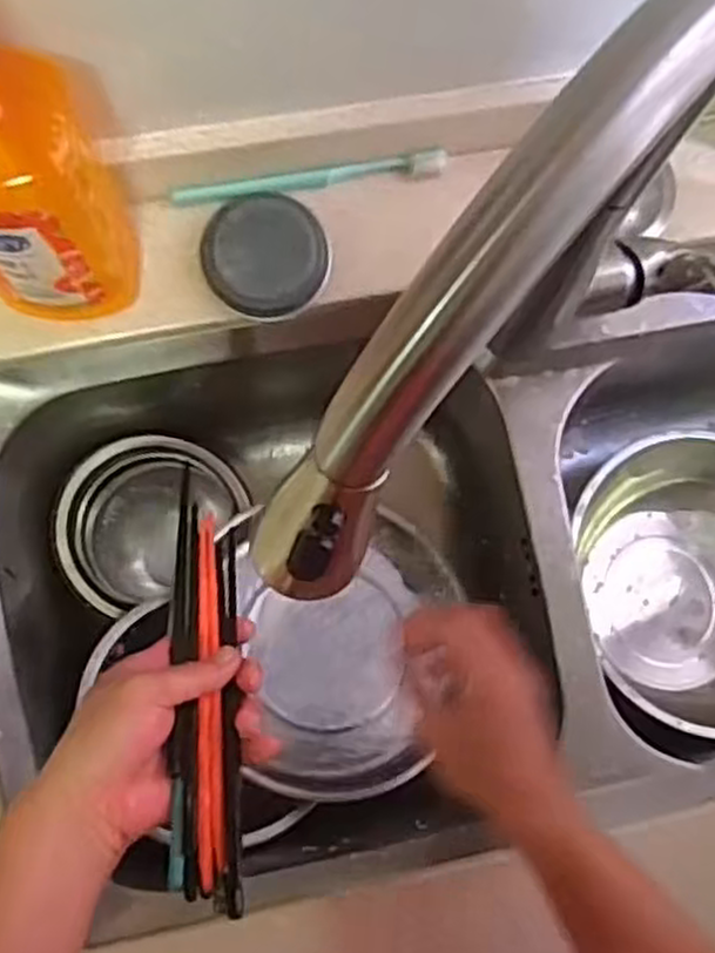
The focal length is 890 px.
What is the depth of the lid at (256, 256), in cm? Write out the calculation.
Edge pixels: (198, 255), (330, 255)
True span ≈ 8.6 cm
Span in the image = 330 - 198 = 132 px
Distance from the camera = focal length × true span / span in the image = 890 × 8.6 / 132 = 58.0 cm
